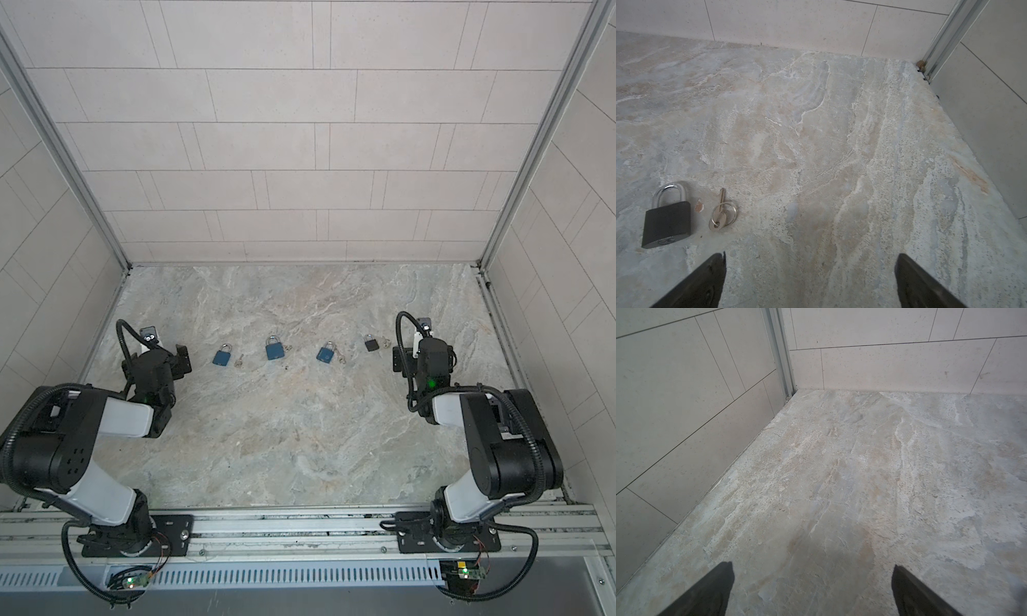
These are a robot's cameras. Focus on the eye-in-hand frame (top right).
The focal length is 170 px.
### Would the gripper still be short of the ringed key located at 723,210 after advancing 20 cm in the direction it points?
No

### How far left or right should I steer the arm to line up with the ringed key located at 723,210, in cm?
Measured sideways from the fingers, the position of the ringed key located at 723,210 is 7.5 cm left.

